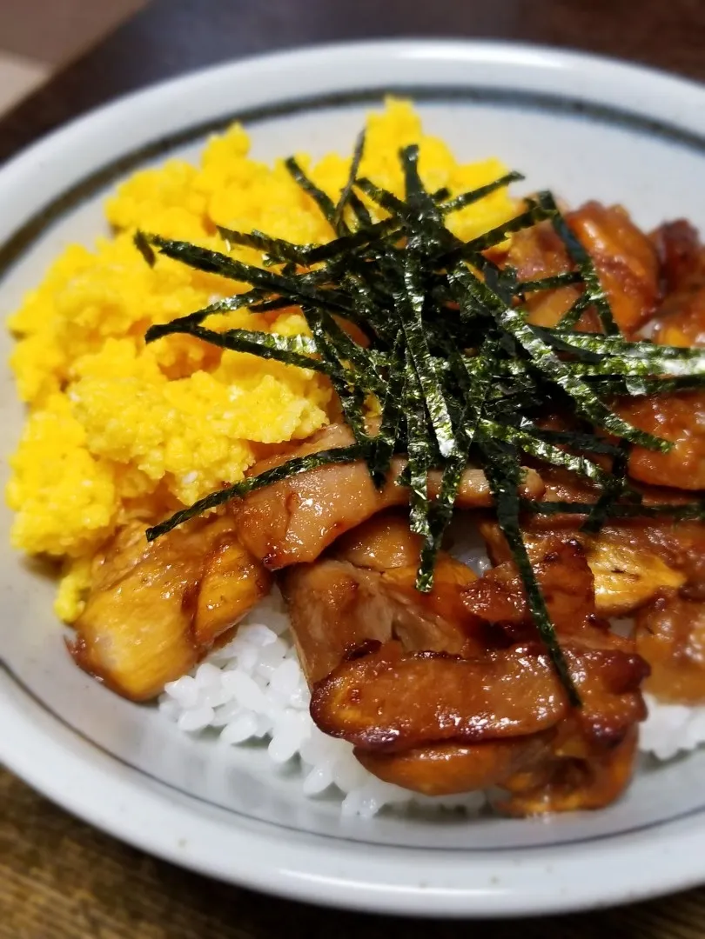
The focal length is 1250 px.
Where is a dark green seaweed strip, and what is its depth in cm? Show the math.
Position in the image: (514, 539)
Edge pixels: (488, 442), (574, 706)
Size in pixels = √((574 - 488)² + (706 - 442)²) = 278 px
Real size ≈ 5.4 cm
Depth = focal length × real size / size in pixels = 1250 × 5.4 / 278 = 24.3 cm
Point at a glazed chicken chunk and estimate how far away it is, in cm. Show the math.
Position in the image: (164, 603)
Edge pixels: (85, 669), (238, 542)
Size in pixels = √((238 - 85)² + (669 - 542)²) = 199 px
Real size ≈ 4.0 cm
Depth = focal length × real size / size in pixels = 1250 × 4.0 / 199 = 25.1 cm
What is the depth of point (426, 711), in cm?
22.8
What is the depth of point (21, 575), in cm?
26.7
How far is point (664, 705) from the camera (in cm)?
25.7
